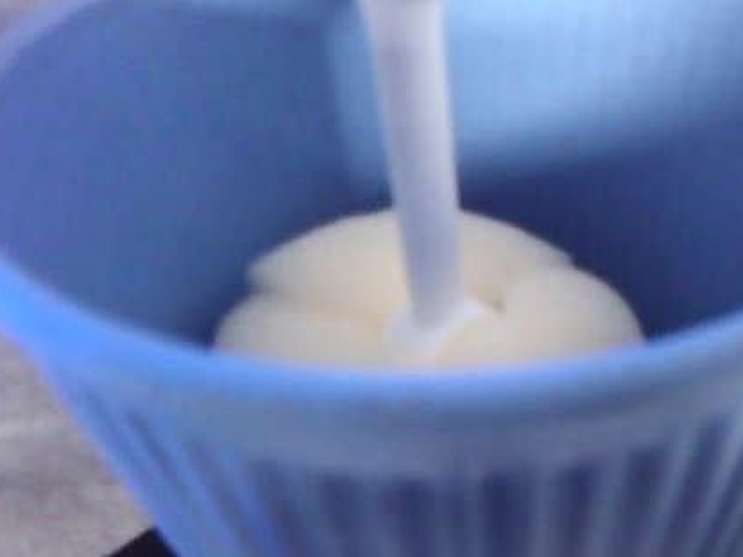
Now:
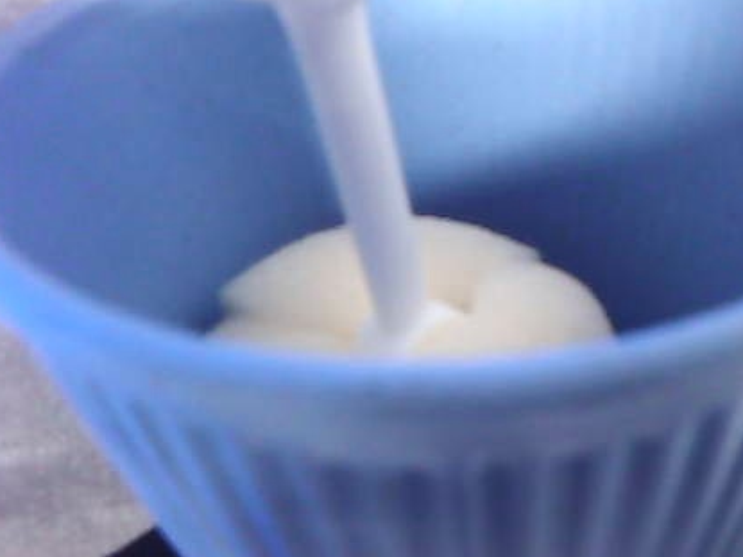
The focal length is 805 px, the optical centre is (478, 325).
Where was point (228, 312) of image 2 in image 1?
[253, 290]
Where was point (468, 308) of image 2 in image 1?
[500, 307]
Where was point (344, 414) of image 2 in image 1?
moved
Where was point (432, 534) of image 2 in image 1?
on the gripper
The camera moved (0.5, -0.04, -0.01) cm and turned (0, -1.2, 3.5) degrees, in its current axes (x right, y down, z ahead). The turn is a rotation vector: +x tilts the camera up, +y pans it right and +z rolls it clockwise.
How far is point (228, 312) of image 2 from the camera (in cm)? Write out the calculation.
Same point in image 1: (253, 290)
Lens distortion: small
Corrected for the turn = (253, 290) rotated by (0, 1.2, -3.5) degrees = (269, 303)
Parallax in x = 269 - 228 = 41 px
Pixels from centre = 269 - 478 = -209 px
Depth = (focal length * move right - pixels from centre * move ahead) / parallax = (805 * 0.5 - (-209) * (-0.01)) / 41 = (402.5 - 2.09) / 41 = 400.41 / 41 = 9.8 cm
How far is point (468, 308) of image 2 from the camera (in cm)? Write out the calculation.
Same point in image 1: (500, 307)
Lens distortion: small
Corrected for the turn = (500, 307) rotated by (0, 1.2, -3.5) degrees = (516, 305)
Parallax in x = 516 - 468 = 48 px
Pixels from centre = 516 - 478 = 38 px
Depth = (focal length * move right - pixels from centre * move ahead) / parallax = (805 * 0.5 - 38 * (-0.01)) / 48 = (402.5 - (-0.38)) / 48 = 402.88 / 48 = 8.4 cm
